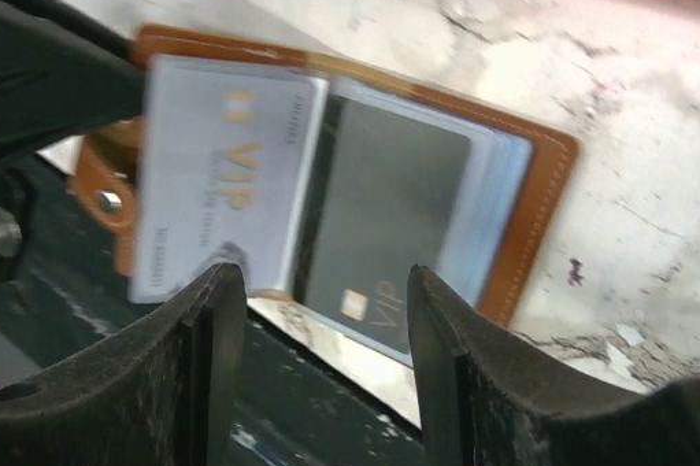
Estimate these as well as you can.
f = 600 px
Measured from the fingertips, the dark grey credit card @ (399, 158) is 6.7 centimetres away.
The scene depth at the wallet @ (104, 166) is 20.5 centimetres.
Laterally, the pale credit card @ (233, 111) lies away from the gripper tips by 3.2 centimetres to the left.
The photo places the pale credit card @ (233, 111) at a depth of 20.2 centimetres.
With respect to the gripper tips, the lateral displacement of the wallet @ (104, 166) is 7.8 centimetres to the left.
